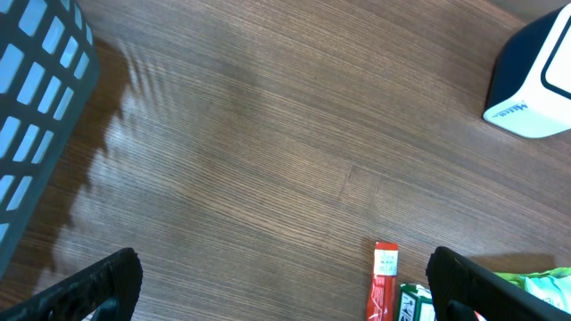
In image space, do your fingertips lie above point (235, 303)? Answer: Yes.
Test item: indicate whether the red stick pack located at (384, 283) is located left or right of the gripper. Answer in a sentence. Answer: The side of the gripper that the red stick pack located at (384, 283) is on is the right.
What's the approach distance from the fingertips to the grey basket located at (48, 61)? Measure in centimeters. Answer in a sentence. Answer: Along where the gripper points, the separation between its tips and the grey basket located at (48, 61) is 12.9 cm.
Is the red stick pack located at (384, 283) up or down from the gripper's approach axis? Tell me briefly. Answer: Go down.
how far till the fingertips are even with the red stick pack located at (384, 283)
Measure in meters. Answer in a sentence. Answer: The remaining forward travel before the fingers are even with the red stick pack located at (384, 283) is 0.147 m.
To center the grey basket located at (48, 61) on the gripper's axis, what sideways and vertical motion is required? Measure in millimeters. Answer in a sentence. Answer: The gripper should go 157 mm to the left and 48 mm up.
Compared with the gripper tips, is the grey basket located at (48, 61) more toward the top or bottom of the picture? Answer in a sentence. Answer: The grey basket located at (48, 61) is nearer the top of the picture than the gripper tips.
